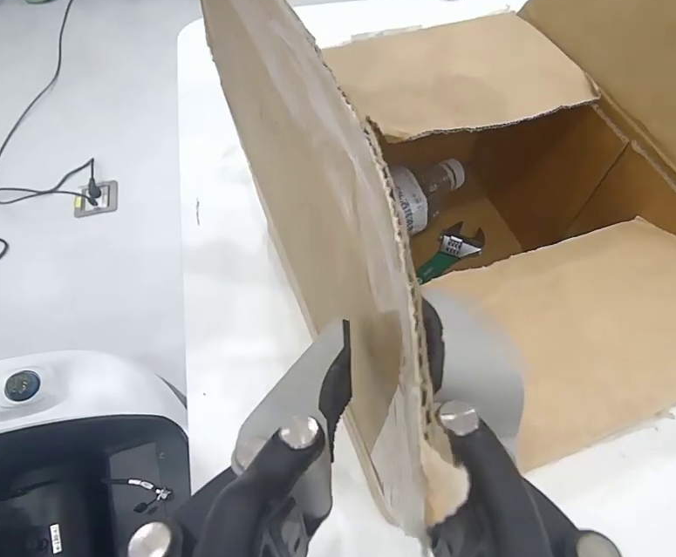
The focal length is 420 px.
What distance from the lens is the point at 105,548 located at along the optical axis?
0.60 meters

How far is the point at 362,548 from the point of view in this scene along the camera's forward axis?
0.28 metres

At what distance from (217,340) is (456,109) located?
267 millimetres

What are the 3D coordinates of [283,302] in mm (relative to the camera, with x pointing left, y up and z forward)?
(55, -25, 394)

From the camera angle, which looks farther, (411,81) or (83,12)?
(83,12)

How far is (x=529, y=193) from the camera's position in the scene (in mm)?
386

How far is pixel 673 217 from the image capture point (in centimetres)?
24.1

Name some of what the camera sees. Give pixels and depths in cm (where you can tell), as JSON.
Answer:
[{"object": "bottle", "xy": [425, 186]}, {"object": "wrench", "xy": [456, 242], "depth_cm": 41.1}]

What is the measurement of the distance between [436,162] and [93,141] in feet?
4.47

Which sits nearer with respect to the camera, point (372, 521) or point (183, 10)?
point (372, 521)

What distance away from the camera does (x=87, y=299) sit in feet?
3.60

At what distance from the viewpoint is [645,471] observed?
0.29m

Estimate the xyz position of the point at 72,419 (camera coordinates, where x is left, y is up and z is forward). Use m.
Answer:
(0.385, -0.205, 0.607)

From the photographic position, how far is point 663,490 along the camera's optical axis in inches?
11.09

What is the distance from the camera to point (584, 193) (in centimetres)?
31.7

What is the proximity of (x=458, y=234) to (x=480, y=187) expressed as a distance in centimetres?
6.2

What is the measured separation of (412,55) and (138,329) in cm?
96.9

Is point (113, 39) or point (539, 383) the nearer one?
point (539, 383)
